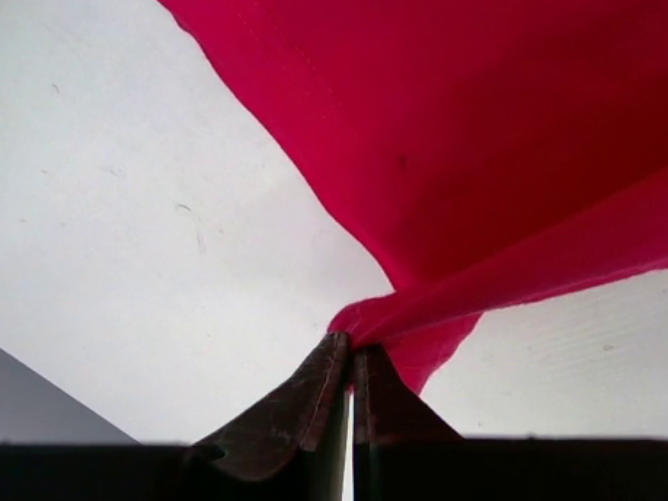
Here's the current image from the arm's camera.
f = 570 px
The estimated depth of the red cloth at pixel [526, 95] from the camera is 14 cm.
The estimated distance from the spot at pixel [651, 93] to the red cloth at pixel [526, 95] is 3 cm.
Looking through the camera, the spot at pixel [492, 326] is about 20 cm away.
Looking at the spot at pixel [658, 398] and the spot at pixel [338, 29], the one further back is the spot at pixel [658, 398].
